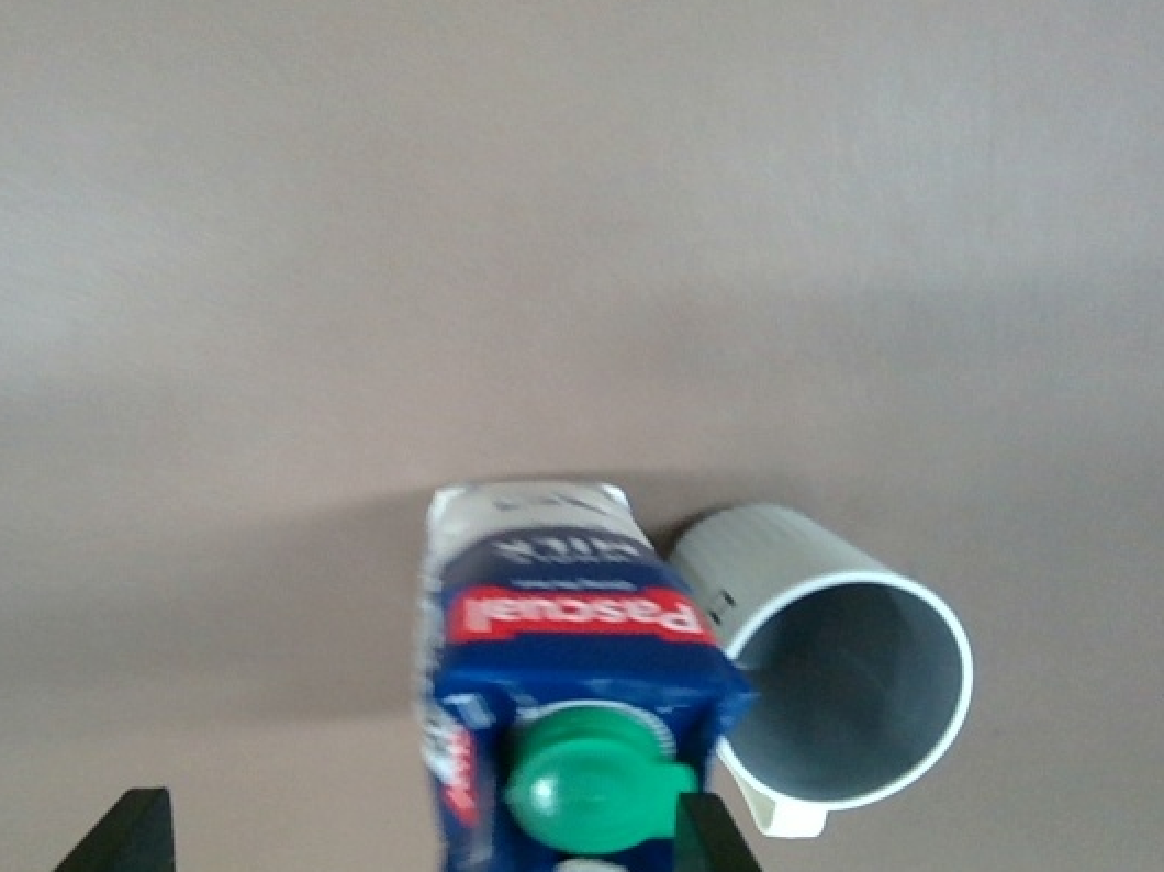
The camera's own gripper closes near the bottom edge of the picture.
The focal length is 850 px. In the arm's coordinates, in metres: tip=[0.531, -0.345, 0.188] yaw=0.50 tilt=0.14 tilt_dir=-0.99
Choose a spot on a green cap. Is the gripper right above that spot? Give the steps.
Green cap: at (594, 787)
Where the gripper would land: (426, 801)
Offset right in the picture ≈ 0.034 m
Offset up in the picture ≈ 0.011 m
Picture right, in the arm's axes = (cos(yaw), sin(yaw)) = (cos(0.50), sin(0.50)) = (0.878, 0.479)
Picture up, in the arm's axes = (-sin(yaw), cos(yaw)) = (-0.479, 0.878)
Move = offset right × picture right + offset up × picture up = 0.034 × (0.878, 0.479) + 0.011 × (-0.479, 0.878) = (0.025, 0.026) m
New position = tip + move = (0.531, -0.345) + (0.025, 0.026) = (0.556, -0.319) m
Distance to move = √(0.025² + 0.026²) = 0.036 m
Lined up (within 0.02 m)? 0.036 ≥ 0.02, so no
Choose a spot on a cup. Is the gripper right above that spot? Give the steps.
Cup: at (857, 660)
Where the gripper would land: (426, 801)
Offset right in the picture ≈ 0.157 m
Offset up in the picture ≈ -0.031 m, ignoring height (the point only appears above the landing spot because of the viewpoint)
Picture right, in the arm's axes = (cos(yaw), sin(yaw)) = (cos(0.50), sin(0.50)) = (0.878, 0.479)
Picture up, in the arm's axes = (-sin(yaw), cos(yaw)) = (-0.479, 0.878)
Move = offset right × picture right + offset up × picture up = 0.157 × (0.878, 0.479) + (-0.031) × (-0.479, 0.878) = (0.153, 0.048) m
New position = tip + move = (0.531, -0.345) + (0.153, 0.048) = (0.684, -0.297) m
Distance to move = √(0.153² + 0.048²) = 0.160 m
Lined up (within 0.02 m)? 0.160 ≥ 0.02, so no
